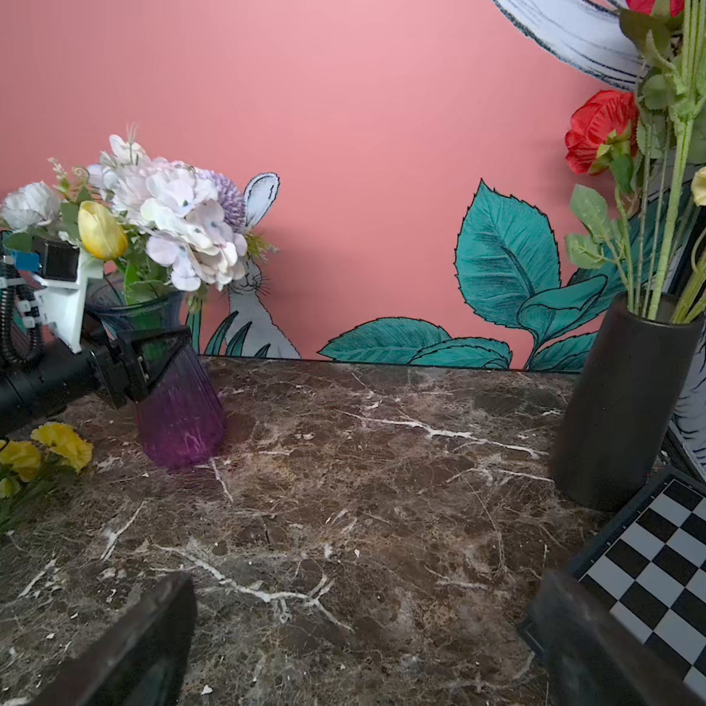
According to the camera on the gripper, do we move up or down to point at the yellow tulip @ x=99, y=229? Up, in the image.
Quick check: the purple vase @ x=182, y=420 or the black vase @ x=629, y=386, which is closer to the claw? The black vase sits closer.
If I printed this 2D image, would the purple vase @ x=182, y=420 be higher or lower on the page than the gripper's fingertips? In the 2D image, the purple vase @ x=182, y=420 appears higher than the gripper's fingertips.
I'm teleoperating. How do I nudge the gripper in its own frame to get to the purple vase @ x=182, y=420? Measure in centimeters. Shift 21.7 centimetres to the left, 17.8 centimetres down and 32.5 centimetres forward.
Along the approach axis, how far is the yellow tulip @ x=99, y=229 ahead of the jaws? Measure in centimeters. 24.7 centimetres from the fingertips.
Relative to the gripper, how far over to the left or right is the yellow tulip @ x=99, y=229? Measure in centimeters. 20.3 centimetres to the left, roughly.
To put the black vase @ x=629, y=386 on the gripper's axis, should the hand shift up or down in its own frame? For pointing at the black vase @ x=629, y=386, the required vertical shift in the gripper frame is down.
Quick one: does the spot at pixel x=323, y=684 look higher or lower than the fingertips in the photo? The spot at pixel x=323, y=684 is lower in the photo.
